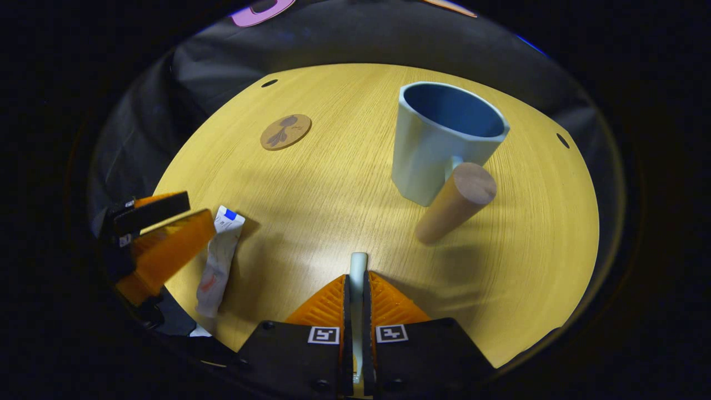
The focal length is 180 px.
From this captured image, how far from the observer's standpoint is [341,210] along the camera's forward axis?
173mm

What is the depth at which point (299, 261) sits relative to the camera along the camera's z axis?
0.156 metres

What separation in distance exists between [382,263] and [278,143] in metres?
0.220

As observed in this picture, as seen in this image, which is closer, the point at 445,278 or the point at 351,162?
the point at 445,278

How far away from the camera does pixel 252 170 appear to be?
8.34 inches

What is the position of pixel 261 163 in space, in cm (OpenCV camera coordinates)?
(-13.0, -6.4, 21.4)

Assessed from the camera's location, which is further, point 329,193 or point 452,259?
point 329,193

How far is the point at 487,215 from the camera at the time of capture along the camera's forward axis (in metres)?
0.150

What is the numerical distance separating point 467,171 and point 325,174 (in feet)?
0.504

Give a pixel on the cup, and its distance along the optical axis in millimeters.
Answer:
[439,141], 85 millimeters

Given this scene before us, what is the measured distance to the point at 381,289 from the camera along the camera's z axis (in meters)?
0.114

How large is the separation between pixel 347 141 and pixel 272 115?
185 mm

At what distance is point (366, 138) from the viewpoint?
209 millimetres

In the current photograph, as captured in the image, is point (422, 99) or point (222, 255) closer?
point (422, 99)

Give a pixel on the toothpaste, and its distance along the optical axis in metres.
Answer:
(218, 261), 0.141 metres

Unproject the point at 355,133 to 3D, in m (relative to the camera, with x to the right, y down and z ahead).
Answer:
(-0.001, -0.105, 0.215)

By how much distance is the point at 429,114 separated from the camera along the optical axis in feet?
0.436

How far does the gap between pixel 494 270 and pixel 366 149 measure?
21.0 cm

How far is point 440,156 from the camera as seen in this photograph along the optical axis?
0.095 m
